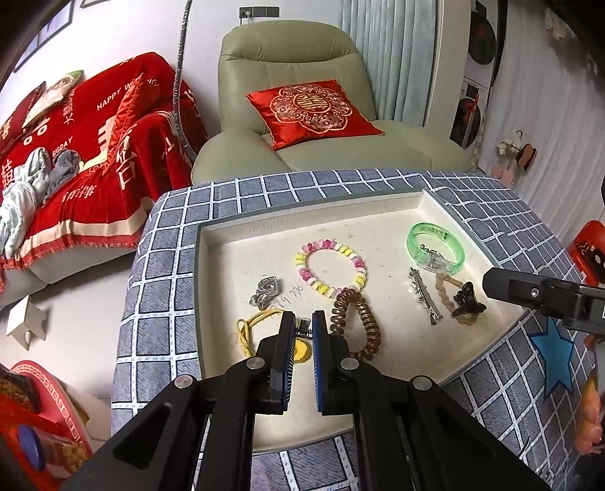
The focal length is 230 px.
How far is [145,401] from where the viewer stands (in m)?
0.129

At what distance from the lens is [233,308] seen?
0.193 meters

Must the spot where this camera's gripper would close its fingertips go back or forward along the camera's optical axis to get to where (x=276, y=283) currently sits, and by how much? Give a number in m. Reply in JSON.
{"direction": "forward", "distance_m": 0.074}

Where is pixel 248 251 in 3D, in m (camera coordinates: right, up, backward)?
(-0.058, 0.007, -0.238)

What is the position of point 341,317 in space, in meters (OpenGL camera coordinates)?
(0.027, -0.044, -0.169)

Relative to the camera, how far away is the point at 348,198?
0.847 ft

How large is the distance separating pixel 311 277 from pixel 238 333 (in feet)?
0.259

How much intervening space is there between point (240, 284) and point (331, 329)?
0.094 meters

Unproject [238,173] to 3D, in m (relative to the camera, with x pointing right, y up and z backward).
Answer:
(-0.154, 0.197, -0.498)

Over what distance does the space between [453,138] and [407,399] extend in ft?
6.195

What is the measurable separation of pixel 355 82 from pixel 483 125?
1.541 metres

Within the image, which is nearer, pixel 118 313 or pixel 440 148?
pixel 440 148

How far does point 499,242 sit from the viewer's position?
0.860 ft

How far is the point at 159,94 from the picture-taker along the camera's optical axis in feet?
2.375

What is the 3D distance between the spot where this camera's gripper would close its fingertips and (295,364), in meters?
0.055

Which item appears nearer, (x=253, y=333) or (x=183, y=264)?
(x=253, y=333)

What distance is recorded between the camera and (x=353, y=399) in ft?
0.215

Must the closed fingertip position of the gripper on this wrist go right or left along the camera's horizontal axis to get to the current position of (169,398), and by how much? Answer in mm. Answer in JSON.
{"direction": "left", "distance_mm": 44}

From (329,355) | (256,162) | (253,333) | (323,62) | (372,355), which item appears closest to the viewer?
(329,355)

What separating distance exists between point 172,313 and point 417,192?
32.1cm

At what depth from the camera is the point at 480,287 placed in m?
0.210

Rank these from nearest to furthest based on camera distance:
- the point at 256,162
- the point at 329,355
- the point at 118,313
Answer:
1. the point at 329,355
2. the point at 256,162
3. the point at 118,313

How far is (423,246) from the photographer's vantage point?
0.248 meters

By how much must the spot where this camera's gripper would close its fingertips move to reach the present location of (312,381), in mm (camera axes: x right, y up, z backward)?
(5, -55, -24)

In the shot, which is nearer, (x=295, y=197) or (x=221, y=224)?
(x=221, y=224)

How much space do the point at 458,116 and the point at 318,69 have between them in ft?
3.779

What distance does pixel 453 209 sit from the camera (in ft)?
1.010
